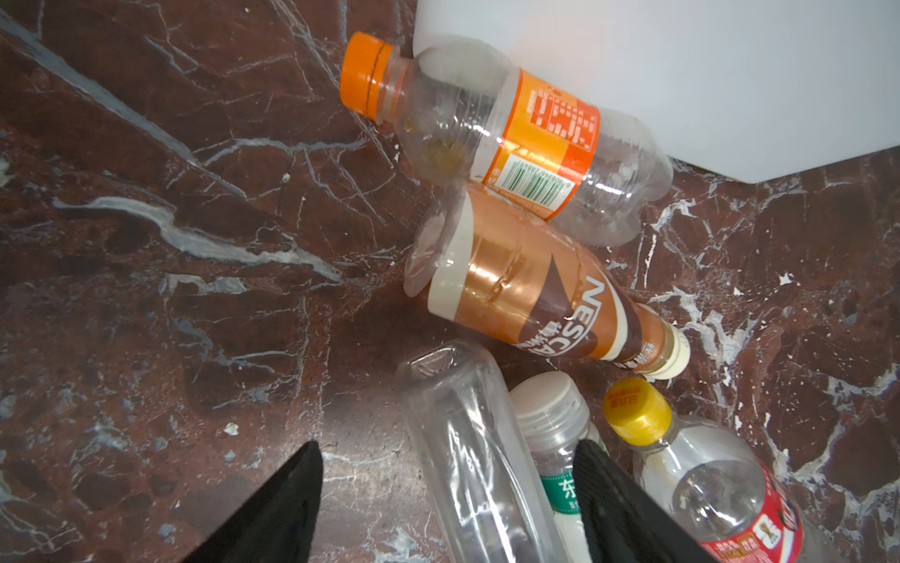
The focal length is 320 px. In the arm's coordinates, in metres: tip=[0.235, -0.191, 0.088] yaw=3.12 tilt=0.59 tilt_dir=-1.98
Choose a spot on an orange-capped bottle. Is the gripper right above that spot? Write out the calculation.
Orange-capped bottle: pixel (511, 136)
Going straight down, the gripper lands at: (430, 433)
Offset right in the image ≈ 0.035 m
Offset up in the image ≈ 0.111 m
Image right, in the arm's axes = (cos(yaw), sin(yaw)) = (cos(3.12), sin(3.12)) = (-1.000, 0.022)
Image up, in the arm's axes = (-sin(yaw), cos(yaw)) = (-0.022, -1.000)
Move = offset right × image right + offset up × image up = 0.035 × (-1.000, 0.022) + 0.111 × (-0.022, -1.000) = (-0.037, -0.110) m
Goal = tip + move = (0.235, -0.191) + (-0.037, -0.110) = (0.198, -0.301) m
Distance to move = √((-0.037)² + (-0.110)²) = 0.116 m
Lined up (within 0.02 m)? 0.116 ≥ 0.02, so no
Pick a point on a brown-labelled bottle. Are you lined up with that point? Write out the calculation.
Brown-labelled bottle: pixel (535, 288)
Going straight down, the gripper lands at: (430, 433)
Offset right in the image ≈ 0.042 m
Offset up in the image ≈ 0.051 m
Image right, in the arm's axes = (cos(yaw), sin(yaw)) = (cos(3.12), sin(3.12)) = (-1.000, 0.022)
Image up, in the arm's axes = (-sin(yaw), cos(yaw)) = (-0.022, -1.000)
Move = offset right × image right + offset up × image up = 0.042 × (-1.000, 0.022) + 0.051 × (-0.022, -1.000) = (-0.043, -0.050) m
Goal = tip + move = (0.235, -0.191) + (-0.043, -0.050) = (0.192, -0.241) m
Distance to move = √((-0.043)² + (-0.050)²) = 0.066 m
Lined up (within 0.02 m)? 0.066 ≥ 0.02, so no
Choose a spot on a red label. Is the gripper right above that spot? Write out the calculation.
Red label: pixel (771, 533)
Going straight down, the gripper lands at: (430, 433)
Offset right in the image ≈ 0.160 m
Offset up in the image ≈ -0.056 m
Image right, in the arm's axes = (cos(yaw), sin(yaw)) = (cos(3.12), sin(3.12)) = (-1.000, 0.022)
Image up, in the arm's axes = (-sin(yaw), cos(yaw)) = (-0.022, -1.000)
Move = offset right × image right + offset up × image up = 0.160 × (-1.000, 0.022) + (-0.056) × (-0.022, -1.000) = (-0.159, 0.060) m
Goal = tip + move = (0.235, -0.191) + (-0.159, 0.060) = (0.076, -0.131) m
Distance to move = √((-0.159)² + 0.060²) = 0.170 m
Lined up (within 0.02 m)? 0.170 ≥ 0.02, so no
